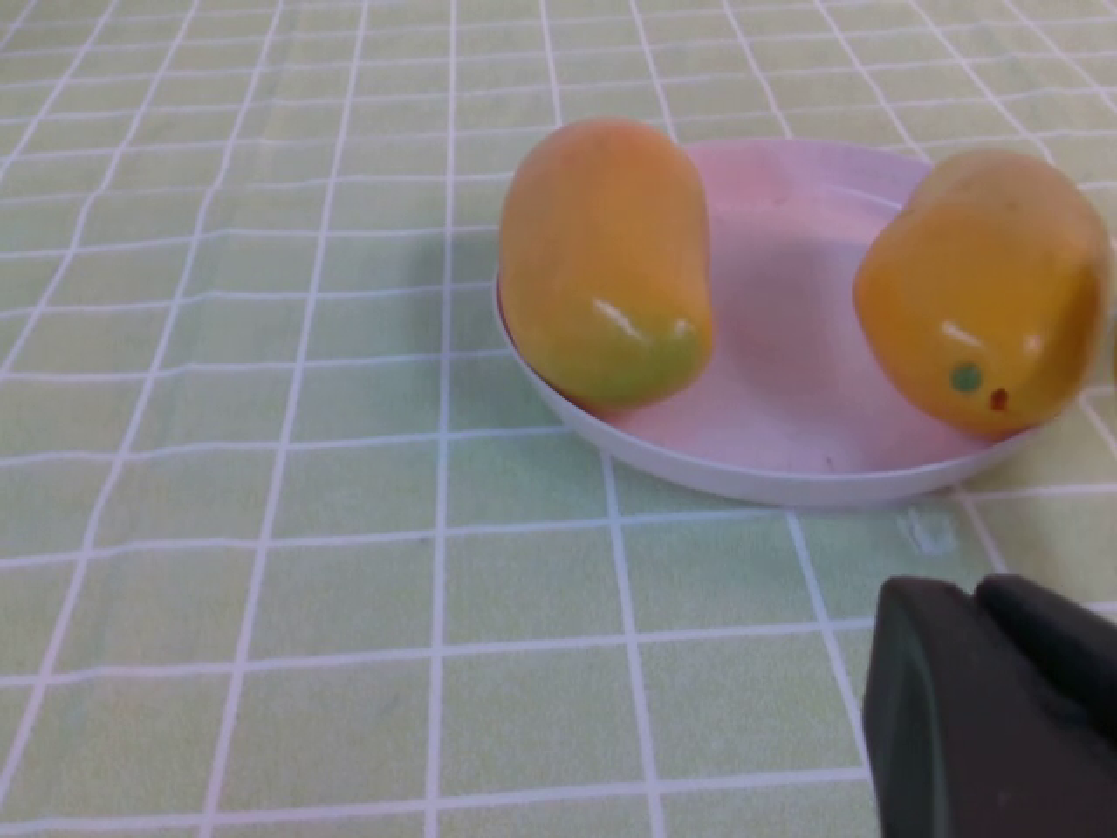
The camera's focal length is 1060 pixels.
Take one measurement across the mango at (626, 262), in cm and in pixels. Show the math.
Physical size ~ 6.4 cm
Edges: (500, 268), (709, 259)
Size in pixels = sqrt((709 - 500)**2 + (268 - 259)**2) = 209 px
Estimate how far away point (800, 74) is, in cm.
49.9
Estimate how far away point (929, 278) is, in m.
0.282
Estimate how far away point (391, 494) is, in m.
0.303
